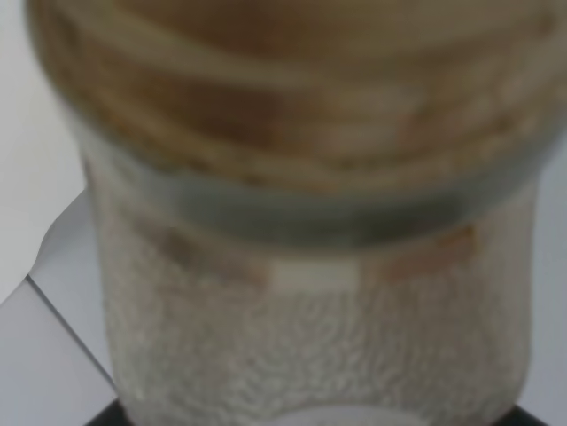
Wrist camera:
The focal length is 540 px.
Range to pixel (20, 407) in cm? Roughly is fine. about 36 centimetres
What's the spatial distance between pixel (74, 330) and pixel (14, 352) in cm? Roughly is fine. about 4 centimetres
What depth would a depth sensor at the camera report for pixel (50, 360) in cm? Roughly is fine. about 35 centimetres
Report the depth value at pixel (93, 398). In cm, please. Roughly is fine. about 36 centimetres
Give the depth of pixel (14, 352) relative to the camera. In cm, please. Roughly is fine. about 31 centimetres
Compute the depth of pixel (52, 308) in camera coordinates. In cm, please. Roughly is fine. about 30 centimetres
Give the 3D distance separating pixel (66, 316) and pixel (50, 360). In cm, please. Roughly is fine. about 5 centimetres
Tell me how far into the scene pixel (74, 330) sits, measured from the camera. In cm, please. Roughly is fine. about 34 centimetres
